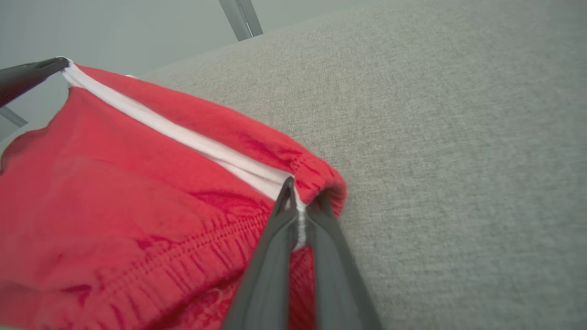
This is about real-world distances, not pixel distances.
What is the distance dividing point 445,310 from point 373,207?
41 mm

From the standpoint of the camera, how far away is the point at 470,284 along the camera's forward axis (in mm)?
73

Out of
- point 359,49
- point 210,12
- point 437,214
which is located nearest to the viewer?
point 437,214

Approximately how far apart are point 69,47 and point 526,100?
3.195 feet

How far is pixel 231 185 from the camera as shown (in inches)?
4.56

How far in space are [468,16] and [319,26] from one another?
0.13 metres

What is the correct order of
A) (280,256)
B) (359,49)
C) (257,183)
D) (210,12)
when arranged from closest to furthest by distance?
(280,256), (257,183), (359,49), (210,12)

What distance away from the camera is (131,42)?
0.61 m

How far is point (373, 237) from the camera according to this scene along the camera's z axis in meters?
0.09

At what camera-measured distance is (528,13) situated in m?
0.15

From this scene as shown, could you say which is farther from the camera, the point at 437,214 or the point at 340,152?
the point at 340,152

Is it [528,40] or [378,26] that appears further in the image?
[378,26]

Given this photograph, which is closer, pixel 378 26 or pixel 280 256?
pixel 280 256

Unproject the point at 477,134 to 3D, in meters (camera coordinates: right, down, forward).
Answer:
(0.086, -0.014, 0.103)

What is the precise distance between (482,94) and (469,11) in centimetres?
10.9

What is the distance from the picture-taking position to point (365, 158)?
0.11 m

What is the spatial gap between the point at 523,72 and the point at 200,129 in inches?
7.43

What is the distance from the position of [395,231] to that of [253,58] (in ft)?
0.67

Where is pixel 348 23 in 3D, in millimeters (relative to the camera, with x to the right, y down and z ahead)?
(54, -138, 220)

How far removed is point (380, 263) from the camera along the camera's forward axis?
0.08 meters

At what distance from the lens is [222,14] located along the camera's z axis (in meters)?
0.56

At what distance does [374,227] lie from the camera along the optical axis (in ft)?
0.30

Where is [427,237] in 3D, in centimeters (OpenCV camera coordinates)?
(5.0, 2.8, 8.4)
